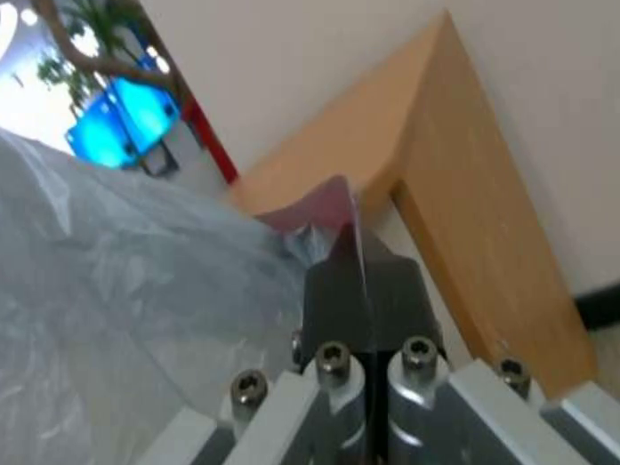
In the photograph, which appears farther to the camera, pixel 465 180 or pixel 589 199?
pixel 589 199

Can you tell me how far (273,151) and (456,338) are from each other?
447 millimetres

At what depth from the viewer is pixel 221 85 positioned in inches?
28.66

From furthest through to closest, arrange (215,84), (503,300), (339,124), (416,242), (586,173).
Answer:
(215,84)
(586,173)
(339,124)
(503,300)
(416,242)

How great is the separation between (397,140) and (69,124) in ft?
20.276

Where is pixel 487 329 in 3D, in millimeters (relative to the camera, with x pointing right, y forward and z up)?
(132, 322, -54)

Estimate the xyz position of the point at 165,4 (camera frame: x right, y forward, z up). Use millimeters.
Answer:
(-236, 706, 280)

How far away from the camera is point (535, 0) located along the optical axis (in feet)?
1.722

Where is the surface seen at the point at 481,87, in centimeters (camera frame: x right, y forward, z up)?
(22.3, 55.1, 14.2)

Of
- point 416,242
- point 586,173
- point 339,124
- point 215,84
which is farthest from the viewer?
point 215,84

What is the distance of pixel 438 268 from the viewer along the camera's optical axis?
0.978 feet

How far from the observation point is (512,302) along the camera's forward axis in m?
0.388

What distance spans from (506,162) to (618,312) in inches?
11.78

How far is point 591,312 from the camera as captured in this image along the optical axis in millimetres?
664

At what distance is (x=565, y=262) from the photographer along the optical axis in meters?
0.652

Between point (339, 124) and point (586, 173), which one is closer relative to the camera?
point (339, 124)

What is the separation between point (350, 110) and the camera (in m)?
0.489

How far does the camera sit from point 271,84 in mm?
695

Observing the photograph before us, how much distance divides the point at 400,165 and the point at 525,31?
377mm

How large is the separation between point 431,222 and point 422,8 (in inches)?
14.16

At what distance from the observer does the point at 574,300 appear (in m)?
0.666

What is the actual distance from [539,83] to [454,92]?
0.653 feet

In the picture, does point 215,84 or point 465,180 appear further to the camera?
point 215,84
